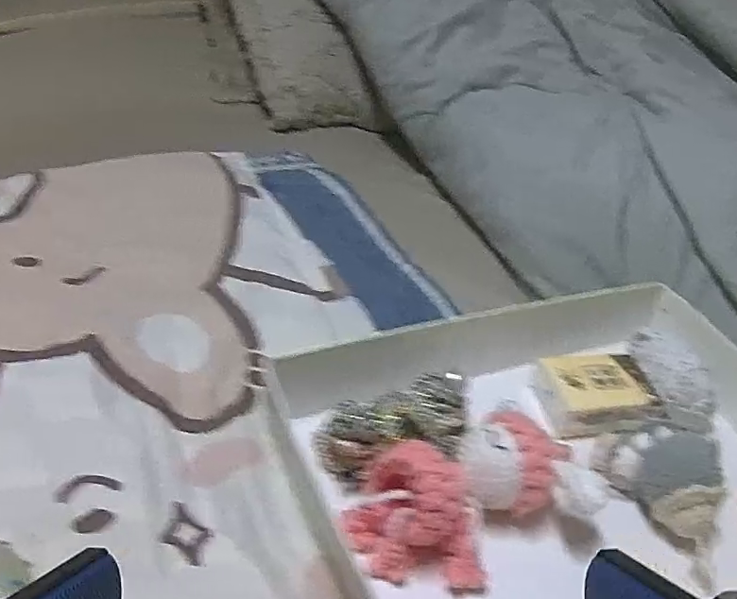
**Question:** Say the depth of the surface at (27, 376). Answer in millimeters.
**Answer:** 408

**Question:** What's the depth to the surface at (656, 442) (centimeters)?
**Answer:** 37.6

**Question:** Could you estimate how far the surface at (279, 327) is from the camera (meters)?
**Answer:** 0.471

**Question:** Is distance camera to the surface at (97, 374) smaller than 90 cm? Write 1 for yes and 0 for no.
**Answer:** 1

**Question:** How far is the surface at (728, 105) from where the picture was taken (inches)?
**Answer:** 25.6

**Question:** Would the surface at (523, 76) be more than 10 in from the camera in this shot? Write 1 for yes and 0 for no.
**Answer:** 1

